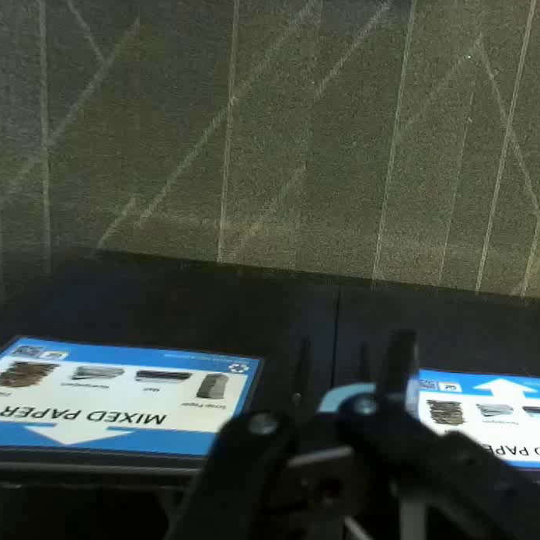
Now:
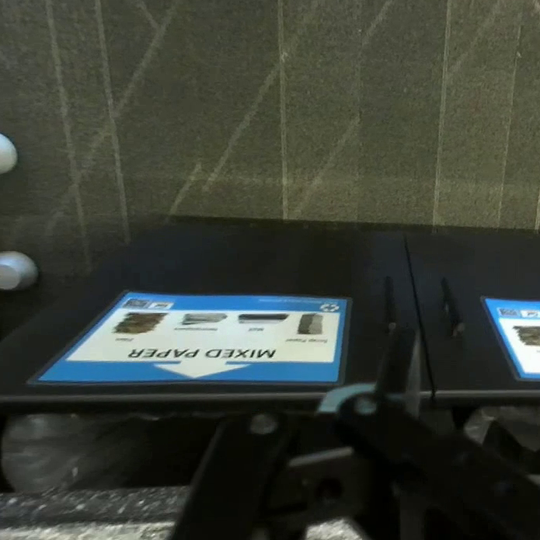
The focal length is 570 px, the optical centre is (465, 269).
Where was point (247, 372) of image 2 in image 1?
[127, 441]
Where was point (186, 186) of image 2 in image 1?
[117, 221]
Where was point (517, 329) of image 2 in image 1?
[431, 403]
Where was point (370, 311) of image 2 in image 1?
[279, 376]
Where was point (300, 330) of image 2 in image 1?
[199, 393]
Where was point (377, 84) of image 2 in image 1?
[325, 135]
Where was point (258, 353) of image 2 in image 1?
[146, 419]
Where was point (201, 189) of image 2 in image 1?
[133, 224]
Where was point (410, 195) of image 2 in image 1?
[351, 247]
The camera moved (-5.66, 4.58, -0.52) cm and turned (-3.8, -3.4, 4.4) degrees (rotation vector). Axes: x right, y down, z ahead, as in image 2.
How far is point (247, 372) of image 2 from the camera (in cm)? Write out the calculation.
In image 1: (127, 441)
Lens distortion: small
With the camera's turn undone = (127, 441) rotated by (3.8, 3.4, -4.4) degrees = (189, 419)
Disparity in x = 189 - 247 = -58 px
Pixels from centre = 189 - 465 = -276 px
Depth = (focal length * move right - pixels from centre * move ahead) / disparity = (570 * (-5.66) - (-276) * (-0.52)) / (-58) = (-3226.2 - 143.52) / (-58) = -3369.72 / (-58) = 58.1 cm
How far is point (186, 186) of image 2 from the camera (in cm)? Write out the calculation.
In image 1: (117, 221)
Lens distortion: small
With the camera's turn undone = (117, 221) rotated by (3.8, 3.4, -4.4) degrees = (156, 210)
Disparity in x = 156 - 186 = -30 px
Pixels from centre = 156 - 465 = -309 px
Depth = (focal length * move right - pixels from centre * move ahead) / disparity = (570 * (-5.66) - (-309) * (-0.52)) / (-30) = (-3226.2 - 160.68) / (-30) = -3386.88 / (-30) = 112.9 cm
